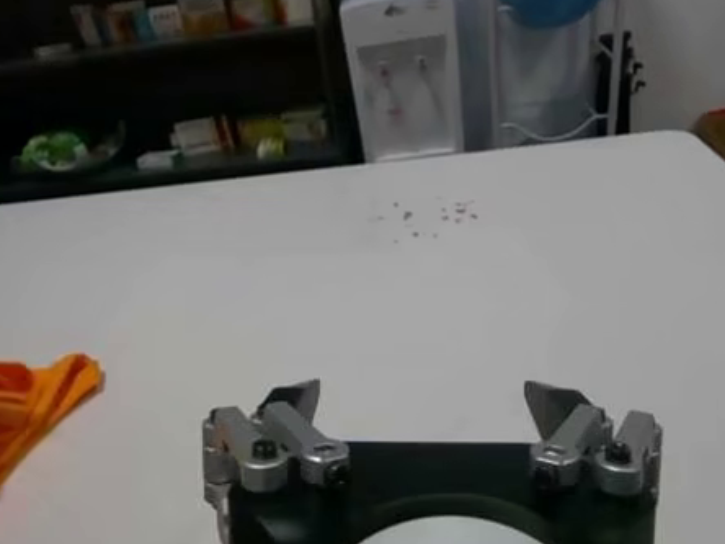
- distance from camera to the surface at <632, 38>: 167.5 centimeters
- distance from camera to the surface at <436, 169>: 64.2 centimeters
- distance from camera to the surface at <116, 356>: 44.6 centimeters
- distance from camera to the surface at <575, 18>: 133.0 centimeters
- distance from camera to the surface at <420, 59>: 143.5 centimeters
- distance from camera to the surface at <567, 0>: 125.3 centimeters
